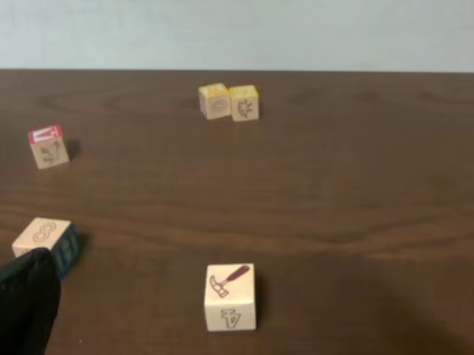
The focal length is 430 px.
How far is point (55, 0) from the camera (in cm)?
58.1
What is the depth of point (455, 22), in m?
0.550
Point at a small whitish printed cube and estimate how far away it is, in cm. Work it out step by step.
Location: (49, 233)
Edges: (24, 230), (77, 254)
Size in the image = √((77 - 24)² + (254 - 230)²) = 58 px
True size ≈ 4.0 cm
Distance = focal length · true size / size in the image = 430 · 4.0 / 58 = 29.7 cm
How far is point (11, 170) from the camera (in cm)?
41.4
